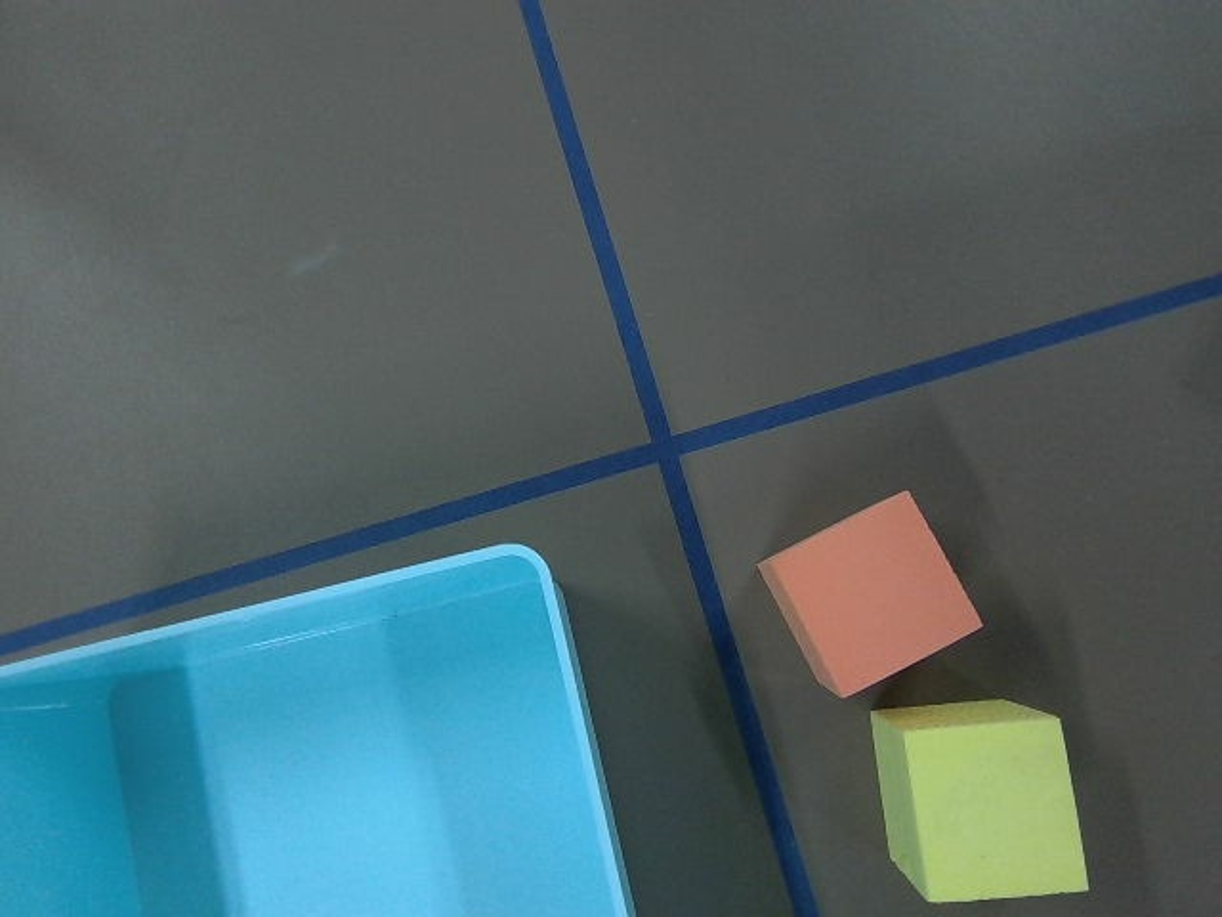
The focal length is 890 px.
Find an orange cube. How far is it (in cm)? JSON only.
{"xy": [871, 600], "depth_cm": 35.1}
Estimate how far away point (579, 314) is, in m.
0.434
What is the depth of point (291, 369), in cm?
44.0
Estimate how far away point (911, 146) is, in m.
0.435
